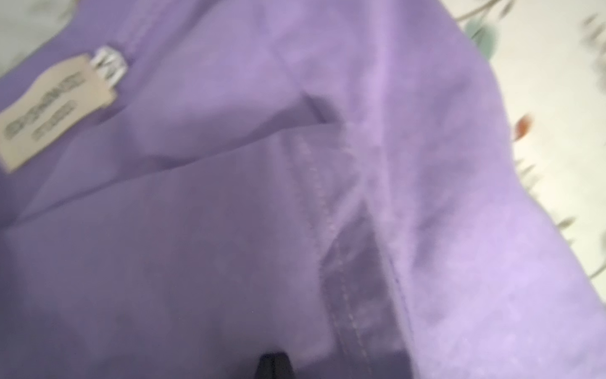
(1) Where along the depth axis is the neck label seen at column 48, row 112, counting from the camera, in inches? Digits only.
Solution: 3.3
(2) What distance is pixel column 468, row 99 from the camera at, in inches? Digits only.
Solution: 4.2
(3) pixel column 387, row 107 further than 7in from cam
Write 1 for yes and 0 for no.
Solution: 0
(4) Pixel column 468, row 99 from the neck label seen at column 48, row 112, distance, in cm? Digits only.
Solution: 13.9
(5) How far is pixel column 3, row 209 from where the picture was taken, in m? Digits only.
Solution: 0.079
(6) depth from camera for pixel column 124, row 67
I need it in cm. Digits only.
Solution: 8.8
